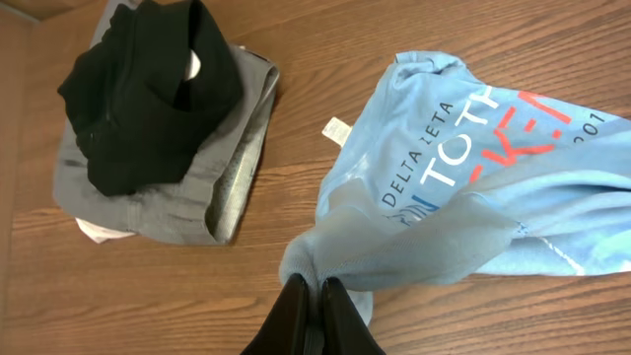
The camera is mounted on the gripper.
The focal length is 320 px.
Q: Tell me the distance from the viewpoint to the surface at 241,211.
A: 41.0cm
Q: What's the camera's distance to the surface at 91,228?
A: 45.1cm
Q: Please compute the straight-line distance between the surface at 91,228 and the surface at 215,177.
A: 24.0cm
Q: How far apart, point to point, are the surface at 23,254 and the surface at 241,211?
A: 41.6cm
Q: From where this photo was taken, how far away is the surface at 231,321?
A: 40.4cm
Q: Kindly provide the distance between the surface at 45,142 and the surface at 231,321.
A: 46.6cm
